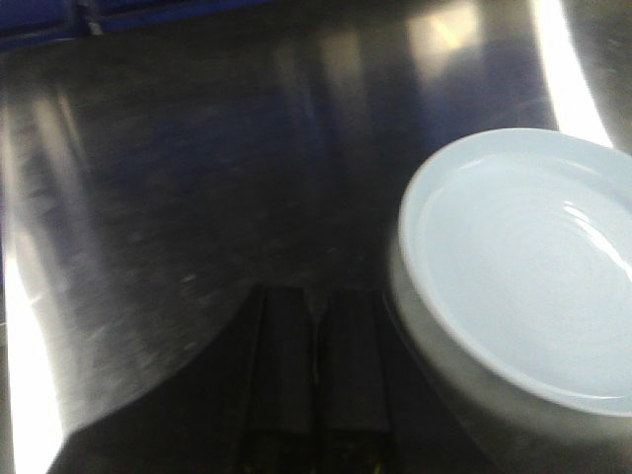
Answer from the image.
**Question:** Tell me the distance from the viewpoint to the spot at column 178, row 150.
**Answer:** Close to 35.5 cm.

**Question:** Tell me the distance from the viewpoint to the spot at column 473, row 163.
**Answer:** Close to 31.5 cm.

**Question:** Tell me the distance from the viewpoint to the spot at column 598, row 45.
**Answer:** Close to 44.4 cm.

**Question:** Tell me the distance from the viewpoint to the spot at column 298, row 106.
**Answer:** Close to 38.7 cm.

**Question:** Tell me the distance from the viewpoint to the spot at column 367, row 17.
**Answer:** Close to 46.6 cm.

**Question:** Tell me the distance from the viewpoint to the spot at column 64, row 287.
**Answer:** Close to 28.2 cm.

